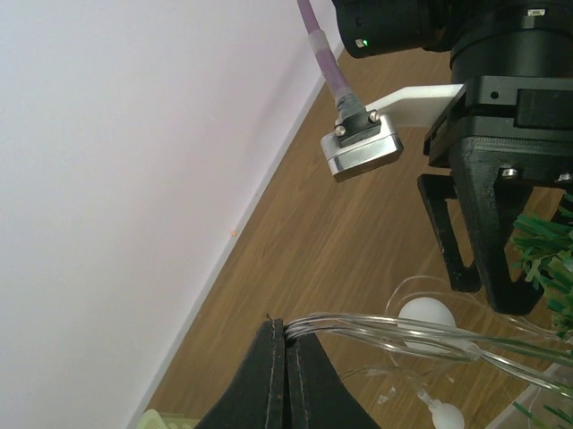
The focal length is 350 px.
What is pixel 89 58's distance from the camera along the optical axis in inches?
13.03

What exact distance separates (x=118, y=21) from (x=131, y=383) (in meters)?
0.441

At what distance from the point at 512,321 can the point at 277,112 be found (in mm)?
375

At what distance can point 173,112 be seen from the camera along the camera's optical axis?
1.307 ft

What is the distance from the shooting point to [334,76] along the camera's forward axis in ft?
0.605

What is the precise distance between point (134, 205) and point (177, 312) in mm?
171

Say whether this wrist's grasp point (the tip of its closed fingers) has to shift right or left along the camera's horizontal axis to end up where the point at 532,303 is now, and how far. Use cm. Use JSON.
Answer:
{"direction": "right", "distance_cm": 11.0}

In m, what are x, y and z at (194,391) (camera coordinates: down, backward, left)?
(0.202, -0.407, 0.105)

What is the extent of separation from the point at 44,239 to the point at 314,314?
11.18 inches

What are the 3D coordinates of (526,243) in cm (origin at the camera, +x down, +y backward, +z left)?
(1.1, -15.3, -10.6)

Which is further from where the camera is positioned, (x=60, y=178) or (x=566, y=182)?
(x=60, y=178)

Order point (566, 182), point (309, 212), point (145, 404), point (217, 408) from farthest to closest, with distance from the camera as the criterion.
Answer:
1. point (145, 404)
2. point (309, 212)
3. point (566, 182)
4. point (217, 408)

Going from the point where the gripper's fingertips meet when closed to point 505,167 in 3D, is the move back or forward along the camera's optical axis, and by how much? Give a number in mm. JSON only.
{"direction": "forward", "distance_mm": 50}

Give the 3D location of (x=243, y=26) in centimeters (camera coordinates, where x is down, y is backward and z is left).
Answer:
(-23.2, -42.0, 5.1)

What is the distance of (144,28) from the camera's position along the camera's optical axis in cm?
35.3

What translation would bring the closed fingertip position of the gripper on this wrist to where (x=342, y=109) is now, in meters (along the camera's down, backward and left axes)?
(-0.090, -0.085, -0.029)

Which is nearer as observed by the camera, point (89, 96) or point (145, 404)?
point (89, 96)

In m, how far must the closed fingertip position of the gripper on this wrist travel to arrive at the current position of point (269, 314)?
0.294

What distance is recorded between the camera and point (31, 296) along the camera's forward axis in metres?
0.363

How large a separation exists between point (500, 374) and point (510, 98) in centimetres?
18.7

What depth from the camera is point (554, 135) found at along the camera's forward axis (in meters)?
0.140

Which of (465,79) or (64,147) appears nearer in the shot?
(465,79)

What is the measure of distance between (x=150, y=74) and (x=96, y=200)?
0.147 m

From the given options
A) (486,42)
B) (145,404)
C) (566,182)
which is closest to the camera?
(566,182)

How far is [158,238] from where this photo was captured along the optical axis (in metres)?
0.436

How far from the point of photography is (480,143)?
144 mm

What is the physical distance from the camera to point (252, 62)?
0.443m
